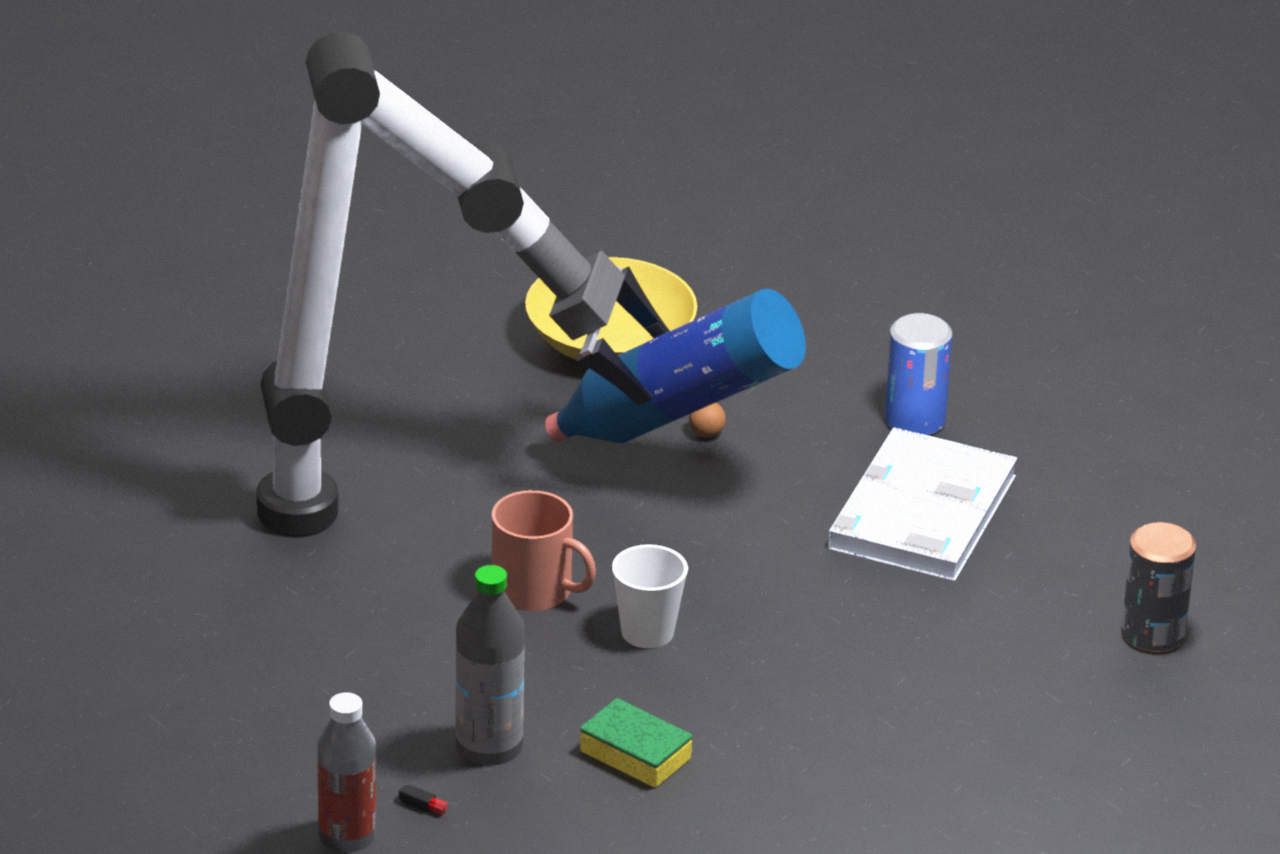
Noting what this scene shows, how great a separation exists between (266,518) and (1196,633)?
973mm

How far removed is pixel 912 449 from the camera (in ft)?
17.051

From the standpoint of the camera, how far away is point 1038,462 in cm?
522.5

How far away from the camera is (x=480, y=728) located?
187.13 inches

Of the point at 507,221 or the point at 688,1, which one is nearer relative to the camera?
the point at 507,221

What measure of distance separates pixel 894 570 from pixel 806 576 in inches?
3.67

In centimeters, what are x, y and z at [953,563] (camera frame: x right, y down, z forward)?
(32.5, 14.2, 503.8)

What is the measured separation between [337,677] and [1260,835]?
0.934m

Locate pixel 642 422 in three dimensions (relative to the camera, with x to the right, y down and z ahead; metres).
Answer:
(0.003, -0.005, 5.088)

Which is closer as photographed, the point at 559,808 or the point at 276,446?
the point at 559,808

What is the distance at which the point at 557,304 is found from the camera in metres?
5.021

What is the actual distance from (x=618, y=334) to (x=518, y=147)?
413mm

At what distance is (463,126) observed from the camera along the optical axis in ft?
18.886

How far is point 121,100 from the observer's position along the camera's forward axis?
5.784 m

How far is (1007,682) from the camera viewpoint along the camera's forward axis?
4.910 metres

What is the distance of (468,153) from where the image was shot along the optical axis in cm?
491.5

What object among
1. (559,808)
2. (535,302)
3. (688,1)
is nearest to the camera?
(559,808)
